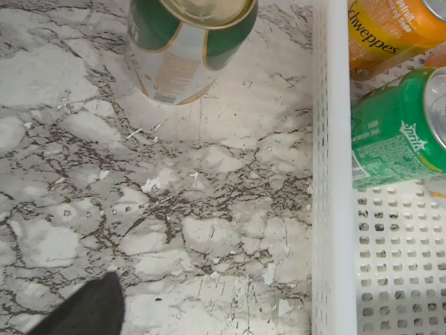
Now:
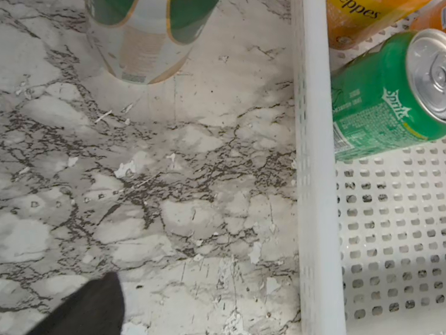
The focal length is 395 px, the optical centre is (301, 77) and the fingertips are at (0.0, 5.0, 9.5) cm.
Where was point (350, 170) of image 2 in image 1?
[364, 199]
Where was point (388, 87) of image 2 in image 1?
[406, 120]
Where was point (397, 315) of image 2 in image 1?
out of view
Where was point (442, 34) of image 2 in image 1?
out of view
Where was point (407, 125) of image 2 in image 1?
[422, 157]
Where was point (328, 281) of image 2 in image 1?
[342, 301]
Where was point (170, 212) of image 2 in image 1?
[191, 228]
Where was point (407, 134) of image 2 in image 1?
[422, 166]
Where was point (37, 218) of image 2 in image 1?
[69, 226]
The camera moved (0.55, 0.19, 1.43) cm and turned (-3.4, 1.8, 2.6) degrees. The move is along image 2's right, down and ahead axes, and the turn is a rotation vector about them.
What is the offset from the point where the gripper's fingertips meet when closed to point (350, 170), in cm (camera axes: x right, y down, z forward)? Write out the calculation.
Match in image 1: (364, 199)
Lens distortion: small
Without the rotation = (364, 199) rotated by (3.4, -1.8, -2.6) degrees = (355, 171)
Shift in x = 355 − 350 = 5 px, too small to triangulate
Estimated depth ≈ 31.8 cm
Right of the camera ≈ 3.9 cm
Down from the camera ≈ 7.1 cm
Offset = (right, down, depth) − fingertips = (3.9, 7.1, 31.8) − (0.0, 5.0, 9.5) = (3.9, 2.1, 22.3) cm
Is that point where the fingertips would close? no
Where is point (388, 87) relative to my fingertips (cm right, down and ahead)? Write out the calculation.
Match in image 1: (406, 120)
Lens distortion: small
Without the rotation = (406, 120) rotated by (3.4, -1.8, -2.6) degrees = (394, 92)
Shift in x = 394 − 388 = 6 px, too small to triangulate
Estimated depth ≈ 22.1 cm
Right of the camera = (x − centre x) × depth / focal length = (388 − 301) × 22.1 / 395 = 4.9 cm
Down from the camera = (y − centre y) × depth / focal length = (87 − 77) × 22.1 / 395 = 0.6 cm
Offset = (right, down, depth) − fingertips = (4.9, 0.6, 22.1) − (0.0, 5.0, 9.5) = (4.9, -4.4, 12.6) cm
Is that point where the fingertips would close? no
